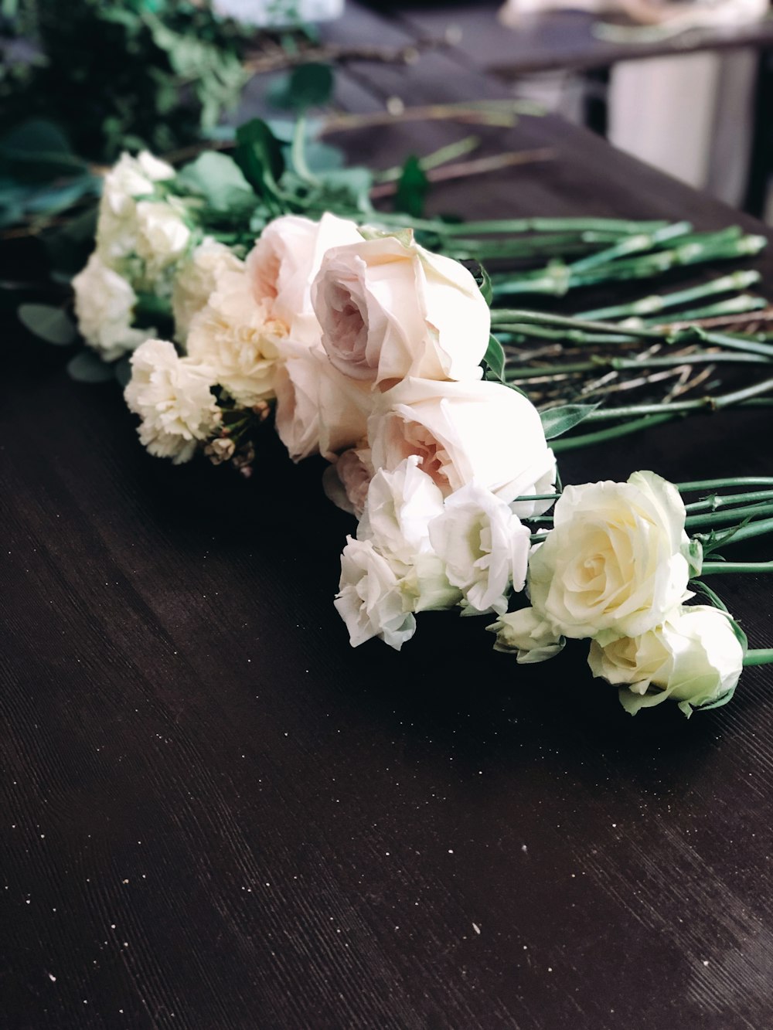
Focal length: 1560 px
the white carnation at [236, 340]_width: 6.9cm
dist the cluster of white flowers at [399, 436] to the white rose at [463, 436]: 3.9cm
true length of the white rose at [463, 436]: 8.3cm
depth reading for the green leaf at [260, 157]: 89.1cm
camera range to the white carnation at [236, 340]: 78.7cm
